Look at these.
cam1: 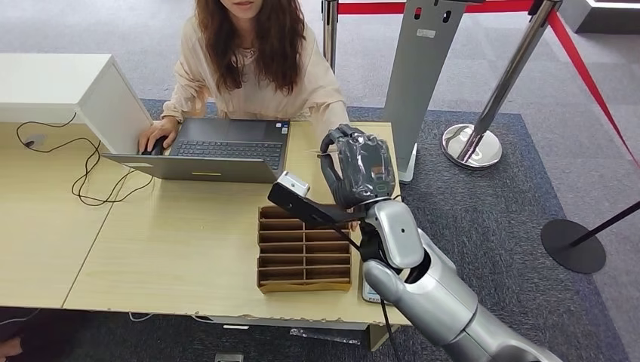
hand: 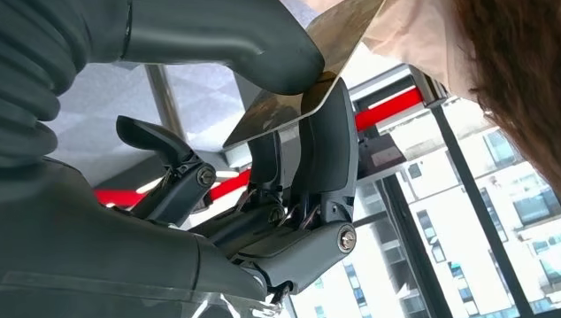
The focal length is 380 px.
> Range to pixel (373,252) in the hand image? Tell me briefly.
Roughly 339 centimeters from the viewpoint.
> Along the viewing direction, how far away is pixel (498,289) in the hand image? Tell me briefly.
Depth: 279 centimeters.
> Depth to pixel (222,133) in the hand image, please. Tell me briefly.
About 344 centimeters.
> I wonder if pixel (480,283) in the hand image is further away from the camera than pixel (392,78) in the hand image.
No.
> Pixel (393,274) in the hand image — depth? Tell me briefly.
Close to 328 centimeters.
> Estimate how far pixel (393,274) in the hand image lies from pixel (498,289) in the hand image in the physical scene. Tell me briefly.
Around 85 centimeters, point to point.
